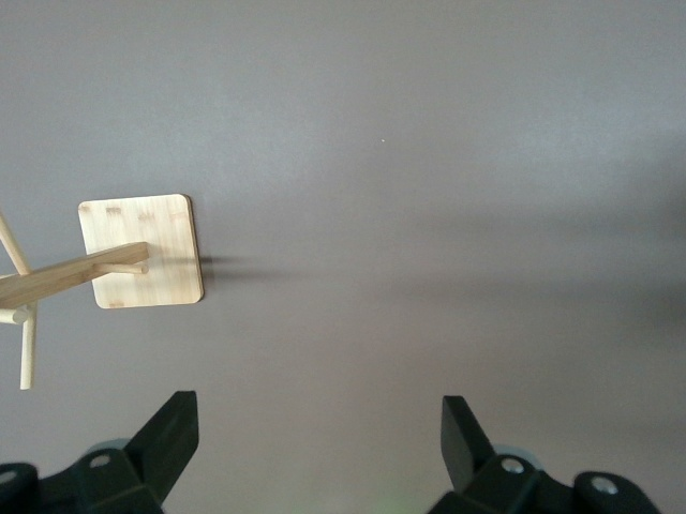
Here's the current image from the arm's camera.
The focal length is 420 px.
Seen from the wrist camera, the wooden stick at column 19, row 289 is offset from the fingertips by 11.1 inches left.
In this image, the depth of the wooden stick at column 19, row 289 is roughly 14.4 inches.
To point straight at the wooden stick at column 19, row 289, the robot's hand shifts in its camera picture up.
